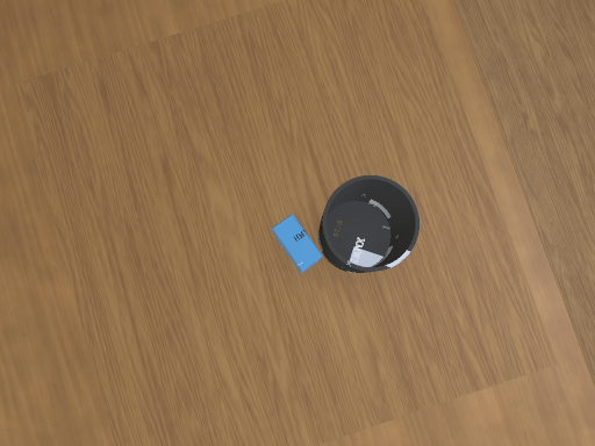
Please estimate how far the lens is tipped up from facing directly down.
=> 6 deg.
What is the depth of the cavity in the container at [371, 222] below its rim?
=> 10.6 centimeters.
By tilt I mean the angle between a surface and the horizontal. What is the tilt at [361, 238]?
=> 0 deg.
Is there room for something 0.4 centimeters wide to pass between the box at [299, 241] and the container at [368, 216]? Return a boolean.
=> True
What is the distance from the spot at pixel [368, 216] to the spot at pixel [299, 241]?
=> 14.0 centimeters.
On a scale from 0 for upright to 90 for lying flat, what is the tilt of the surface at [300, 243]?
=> 90 deg.
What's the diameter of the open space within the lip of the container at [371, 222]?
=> 6.7 centimeters.
